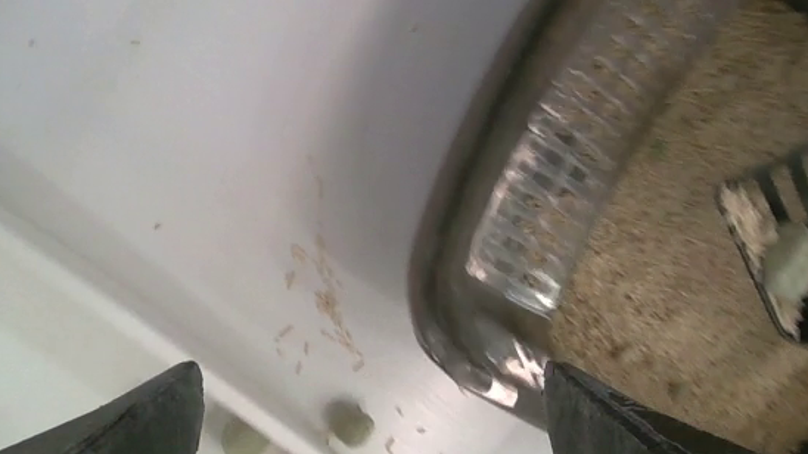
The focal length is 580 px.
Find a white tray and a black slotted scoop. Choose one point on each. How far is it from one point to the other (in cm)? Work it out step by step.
White tray: pixel (16, 347), depth ≈ 29.2 cm
Black slotted scoop: pixel (799, 186), depth ≈ 24.8 cm
Offset across the image ≈ 37.7 cm
Depth offset = 29.2 − 24.8 = 4.4 cm
Distance = √(offset across the image² + depth offset²) = √(37.7² + 4.4²) = 38.0 cm
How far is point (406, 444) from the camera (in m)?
0.352
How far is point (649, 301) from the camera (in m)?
0.337
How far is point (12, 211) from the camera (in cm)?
27.5
